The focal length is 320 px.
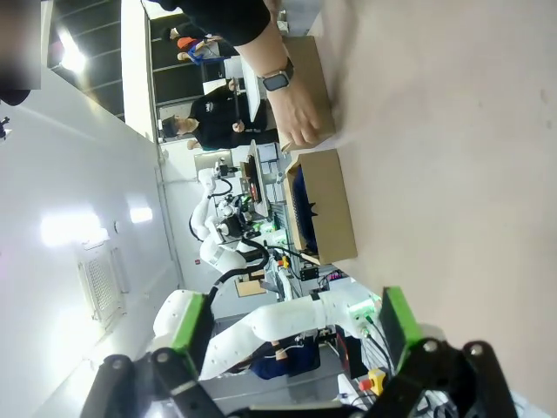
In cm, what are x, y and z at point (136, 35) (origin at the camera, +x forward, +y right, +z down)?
(497.7, -279.5, -352.3)

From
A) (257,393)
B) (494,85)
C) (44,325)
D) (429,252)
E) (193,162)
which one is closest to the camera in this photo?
(494,85)

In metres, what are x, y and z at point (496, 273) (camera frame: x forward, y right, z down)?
(0.262, 0.223, 0.059)

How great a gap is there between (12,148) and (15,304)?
3.684 ft

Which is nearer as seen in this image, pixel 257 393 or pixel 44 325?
pixel 44 325

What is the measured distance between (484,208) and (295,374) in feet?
9.920

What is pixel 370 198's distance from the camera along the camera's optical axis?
54.6 centimetres

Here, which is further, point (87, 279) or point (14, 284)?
point (87, 279)

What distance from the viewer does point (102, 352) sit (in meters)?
2.438

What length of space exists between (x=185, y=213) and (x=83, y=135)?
3370mm

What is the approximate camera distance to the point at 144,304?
3.953 meters

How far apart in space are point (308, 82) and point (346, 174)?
0.213 meters

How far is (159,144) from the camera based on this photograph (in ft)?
19.511

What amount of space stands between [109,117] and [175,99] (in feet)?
7.018

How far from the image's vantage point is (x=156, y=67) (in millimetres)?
5537

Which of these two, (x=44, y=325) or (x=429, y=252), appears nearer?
(x=429, y=252)

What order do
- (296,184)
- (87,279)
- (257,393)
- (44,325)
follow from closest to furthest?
(296,184), (44,325), (87,279), (257,393)

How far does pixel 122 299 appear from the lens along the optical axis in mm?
3263

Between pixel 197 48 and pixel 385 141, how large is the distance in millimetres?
5039

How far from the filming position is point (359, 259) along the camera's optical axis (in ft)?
2.159

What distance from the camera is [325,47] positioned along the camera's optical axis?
58.8 cm

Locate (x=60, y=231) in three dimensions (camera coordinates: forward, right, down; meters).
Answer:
(2.265, -1.905, 0.140)

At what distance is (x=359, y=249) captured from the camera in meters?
0.640
